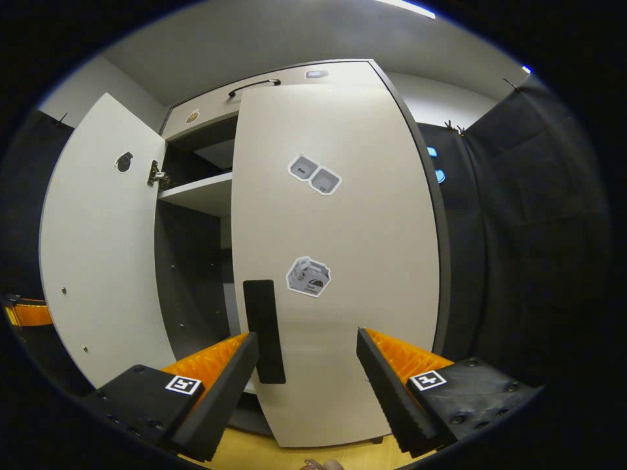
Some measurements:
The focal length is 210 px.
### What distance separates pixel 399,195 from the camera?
Approximately 9.1 in

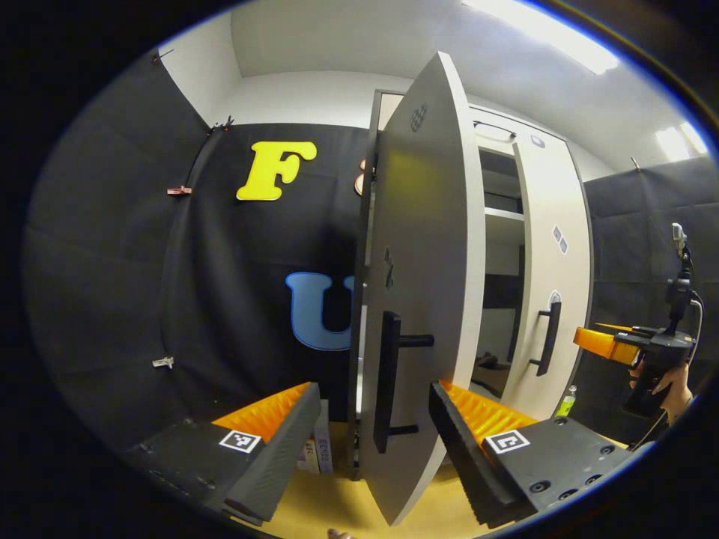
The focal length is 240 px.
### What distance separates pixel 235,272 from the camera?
Approximately 33.7 in

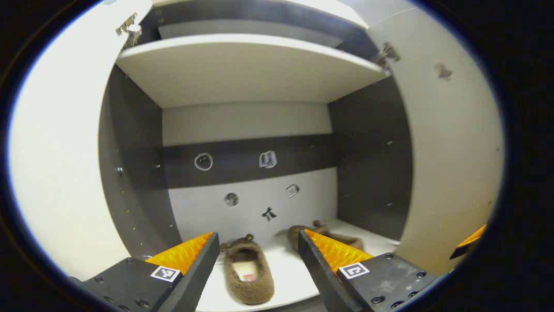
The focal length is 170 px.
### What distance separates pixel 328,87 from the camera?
Approximately 14.7 in

